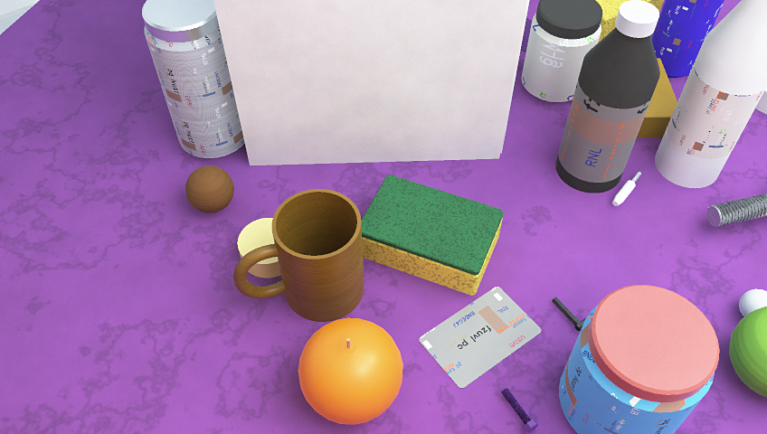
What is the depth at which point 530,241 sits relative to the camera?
632 millimetres

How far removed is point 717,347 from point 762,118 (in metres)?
0.373

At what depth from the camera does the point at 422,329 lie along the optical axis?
578 mm

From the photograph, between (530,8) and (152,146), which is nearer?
(152,146)

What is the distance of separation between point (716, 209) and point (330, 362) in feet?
1.183

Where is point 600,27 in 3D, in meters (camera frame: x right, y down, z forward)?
(0.211, -0.185, 0.697)

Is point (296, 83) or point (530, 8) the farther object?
point (530, 8)

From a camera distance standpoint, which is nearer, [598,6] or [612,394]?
[612,394]

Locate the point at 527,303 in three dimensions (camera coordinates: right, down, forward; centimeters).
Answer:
(11.9, 7.2, 59.3)

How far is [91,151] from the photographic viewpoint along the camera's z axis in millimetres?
703

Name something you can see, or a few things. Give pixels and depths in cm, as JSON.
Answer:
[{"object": "ball", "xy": [209, 189], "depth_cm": 62.3}, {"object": "sponge", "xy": [430, 233], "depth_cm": 59.2}]

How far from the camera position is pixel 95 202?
663 millimetres

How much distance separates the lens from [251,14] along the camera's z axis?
55.7 centimetres

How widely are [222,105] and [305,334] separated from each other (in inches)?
8.83

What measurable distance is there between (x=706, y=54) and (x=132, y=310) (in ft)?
1.684

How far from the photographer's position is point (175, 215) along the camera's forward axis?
0.652 m

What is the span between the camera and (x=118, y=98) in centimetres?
75.2

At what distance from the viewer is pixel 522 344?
56.8 centimetres
